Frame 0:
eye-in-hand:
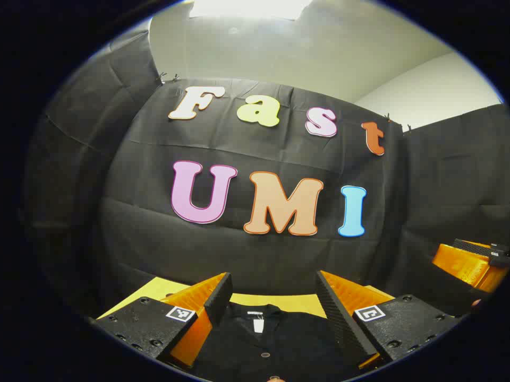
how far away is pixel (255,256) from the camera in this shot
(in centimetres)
66.1 cm
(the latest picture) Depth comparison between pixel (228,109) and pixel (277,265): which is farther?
Pixel (228,109)
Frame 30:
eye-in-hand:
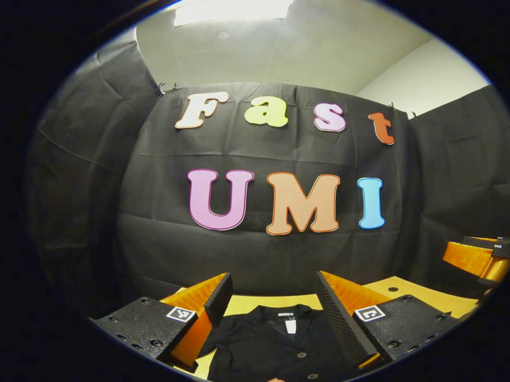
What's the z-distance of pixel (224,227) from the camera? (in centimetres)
69.3 cm
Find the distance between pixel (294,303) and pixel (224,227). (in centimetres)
46.9 cm
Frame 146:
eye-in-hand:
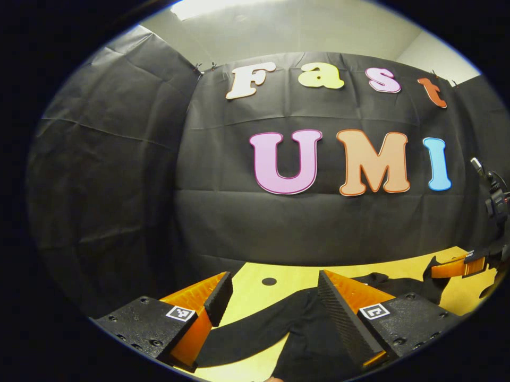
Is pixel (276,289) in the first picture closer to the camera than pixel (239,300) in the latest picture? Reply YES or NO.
NO
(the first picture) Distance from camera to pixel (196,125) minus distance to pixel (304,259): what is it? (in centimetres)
11.2 cm
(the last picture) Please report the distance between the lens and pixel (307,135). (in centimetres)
63.0 cm
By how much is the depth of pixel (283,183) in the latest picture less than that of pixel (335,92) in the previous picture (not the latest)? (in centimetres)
14.1 cm
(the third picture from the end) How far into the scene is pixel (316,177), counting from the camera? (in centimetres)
72.2 cm
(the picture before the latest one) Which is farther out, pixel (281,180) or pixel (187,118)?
Pixel (187,118)
